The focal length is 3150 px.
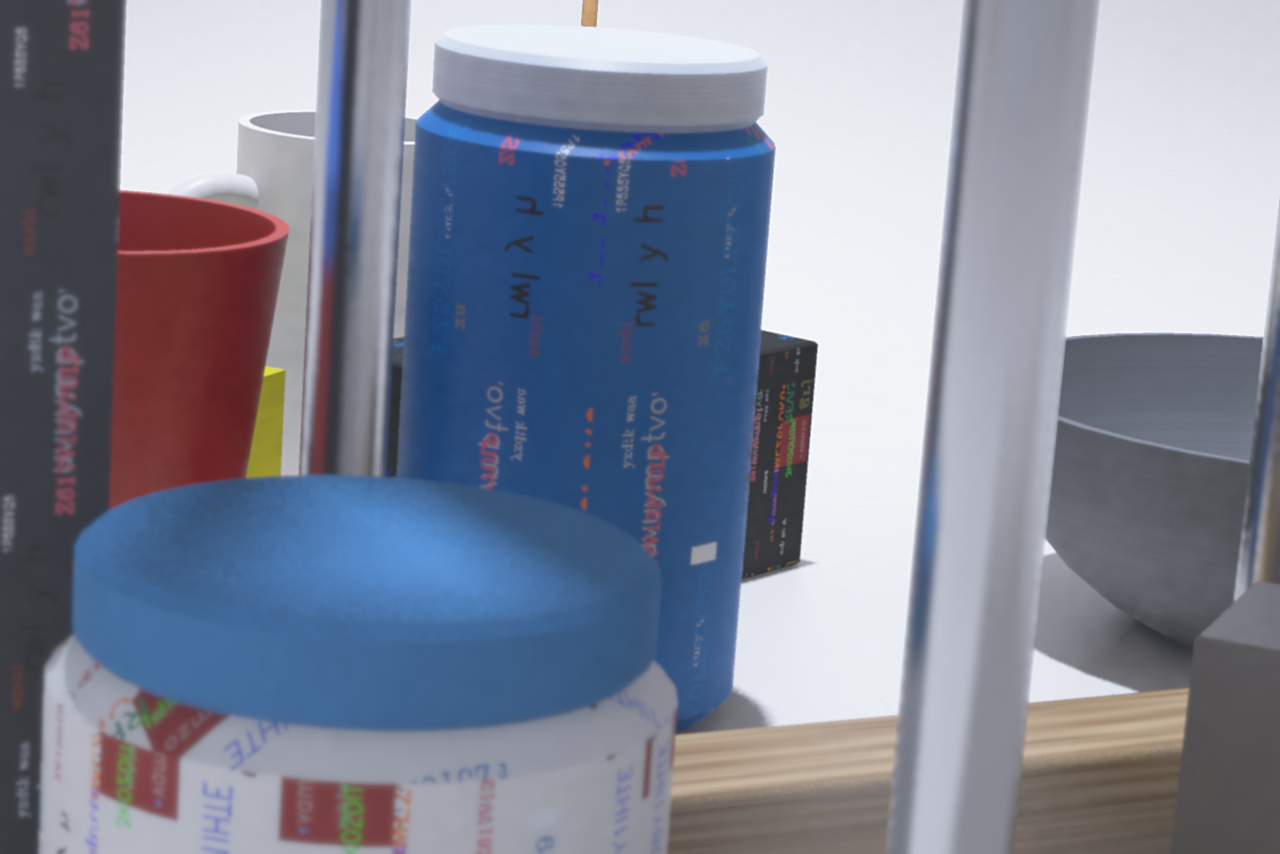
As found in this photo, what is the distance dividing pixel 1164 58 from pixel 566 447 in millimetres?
1767

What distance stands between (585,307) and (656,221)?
24 millimetres

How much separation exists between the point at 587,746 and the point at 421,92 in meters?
1.451

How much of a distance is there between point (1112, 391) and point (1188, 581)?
13.1 cm

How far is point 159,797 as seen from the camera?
1.357 ft

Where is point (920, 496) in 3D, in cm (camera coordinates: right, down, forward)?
(3.7, 0.9, 41.3)

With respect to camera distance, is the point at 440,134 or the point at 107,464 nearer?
the point at 107,464

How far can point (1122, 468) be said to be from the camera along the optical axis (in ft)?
2.502

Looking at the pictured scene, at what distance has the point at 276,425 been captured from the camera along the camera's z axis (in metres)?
0.863

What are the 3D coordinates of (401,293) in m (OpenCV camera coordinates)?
(-0.068, -0.038, 0.904)

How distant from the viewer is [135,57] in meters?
1.919

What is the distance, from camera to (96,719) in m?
0.421

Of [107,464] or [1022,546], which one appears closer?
[1022,546]

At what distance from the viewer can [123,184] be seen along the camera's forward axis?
1434 mm

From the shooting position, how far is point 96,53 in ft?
1.480

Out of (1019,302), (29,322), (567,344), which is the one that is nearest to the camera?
(1019,302)

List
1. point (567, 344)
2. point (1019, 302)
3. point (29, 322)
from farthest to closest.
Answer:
1. point (567, 344)
2. point (29, 322)
3. point (1019, 302)

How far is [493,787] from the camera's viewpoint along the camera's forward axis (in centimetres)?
41.1

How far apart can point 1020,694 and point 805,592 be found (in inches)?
16.67

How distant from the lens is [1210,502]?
2.464 ft

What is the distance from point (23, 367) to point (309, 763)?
3.44 inches

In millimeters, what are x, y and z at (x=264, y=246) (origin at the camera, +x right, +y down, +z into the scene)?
(-83, -40, 693)

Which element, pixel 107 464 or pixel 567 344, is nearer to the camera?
pixel 107 464
